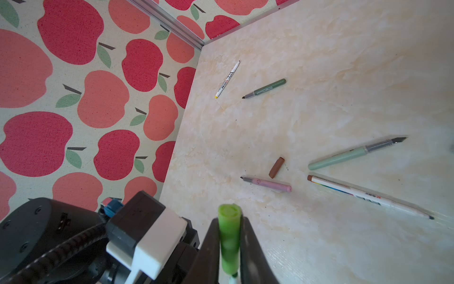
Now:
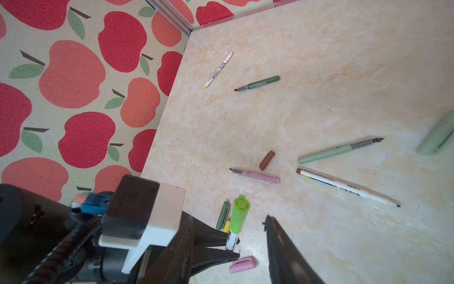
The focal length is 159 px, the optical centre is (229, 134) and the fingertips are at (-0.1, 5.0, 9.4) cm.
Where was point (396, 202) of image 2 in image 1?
[428, 213]
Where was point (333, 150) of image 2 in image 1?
[346, 153]
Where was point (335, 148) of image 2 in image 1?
[349, 151]
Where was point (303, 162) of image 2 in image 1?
[315, 169]
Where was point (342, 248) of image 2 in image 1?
[364, 266]
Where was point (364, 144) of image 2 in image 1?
[383, 145]
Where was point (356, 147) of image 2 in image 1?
[373, 149]
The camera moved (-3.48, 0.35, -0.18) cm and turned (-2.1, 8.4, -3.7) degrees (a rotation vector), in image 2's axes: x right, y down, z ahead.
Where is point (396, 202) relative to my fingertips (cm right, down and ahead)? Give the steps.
Same point in image 1: (428, 213)
Lens distortion: small
Without the rotation = (428, 213) rotated by (2.1, -8.4, 3.7) degrees = (370, 205)
Disparity in x = 370 − 396 = -26 px
Pixels from centre = 370 − 229 = 141 px
Depth = (focal length × move right − pixels from centre × move ahead) / disparity = (159 × (-3.48) − 141 × (-0.18)) / (-26) = (-553.32 − (-25.38)) / (-26) = -527.94 / (-26) = 20.3 cm
Right of the camera ≈ 21.4 cm
Down from the camera ≈ 8.1 cm
From the fingertips = (right, down, depth) − fingertips = (21.4, 8.1, 20.3) − (-0.1, 5.0, 9.4) = (21.5, 3.1, 10.9) cm
Between the fingers? no
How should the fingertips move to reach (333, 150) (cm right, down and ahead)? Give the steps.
Same point in image 1: (346, 153)
Lens distortion: small
Without the rotation = (346, 153) rotated by (2.1, -8.4, 3.7) degrees = (312, 152)
Disparity in x = 312 − 333 = -21 px
Pixels from centre = 312 − 229 = 83 px
Depth = (focal length × move right − pixels from centre × move ahead) / disparity = (159 × (-3.48) − 83 × (-0.18)) / (-21) = (-553.32 − (-14.94)) / (-21) = -538.38 / (-21) = 25.6 cm
Right of the camera ≈ 16.7 cm
Down from the camera ≈ 2.3 cm
From the fingertips = (right, down, depth) − fingertips = (16.7, 2.3, 25.6) − (-0.1, 5.0, 9.4) = (16.8, -2.7, 16.2) cm
Between the fingers? no
